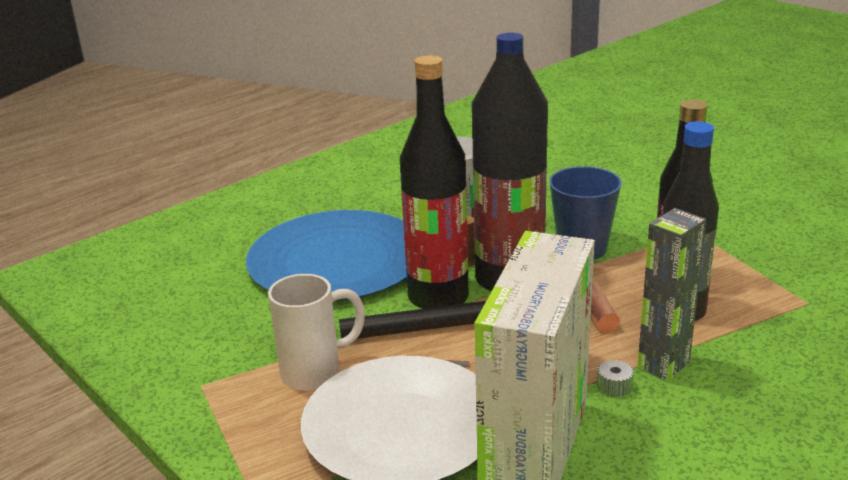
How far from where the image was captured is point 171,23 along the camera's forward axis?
4.194 meters

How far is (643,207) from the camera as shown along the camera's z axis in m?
1.357

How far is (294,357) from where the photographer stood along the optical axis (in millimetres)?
1001

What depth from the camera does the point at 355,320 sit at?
1.048 meters

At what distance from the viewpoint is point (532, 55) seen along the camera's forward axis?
11.680ft

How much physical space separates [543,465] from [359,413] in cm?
23.0

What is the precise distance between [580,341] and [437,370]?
18.9cm

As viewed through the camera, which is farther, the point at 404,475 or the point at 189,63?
the point at 189,63

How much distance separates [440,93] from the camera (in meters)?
1.042

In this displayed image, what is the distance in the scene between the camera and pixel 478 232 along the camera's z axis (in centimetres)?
115.6

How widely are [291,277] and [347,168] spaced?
0.518 metres

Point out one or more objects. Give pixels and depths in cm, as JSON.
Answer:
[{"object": "box", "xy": [670, 292], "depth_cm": 95.8}]

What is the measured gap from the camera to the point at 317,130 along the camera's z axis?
3.642 meters

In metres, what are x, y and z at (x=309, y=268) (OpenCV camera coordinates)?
(-0.149, 0.037, 1.240)

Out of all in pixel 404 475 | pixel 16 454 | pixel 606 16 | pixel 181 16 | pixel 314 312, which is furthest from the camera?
pixel 181 16

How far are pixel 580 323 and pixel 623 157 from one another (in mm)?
690

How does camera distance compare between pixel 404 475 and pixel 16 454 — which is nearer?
pixel 404 475

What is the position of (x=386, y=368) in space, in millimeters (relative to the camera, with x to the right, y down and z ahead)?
(-40, 138, 1022)
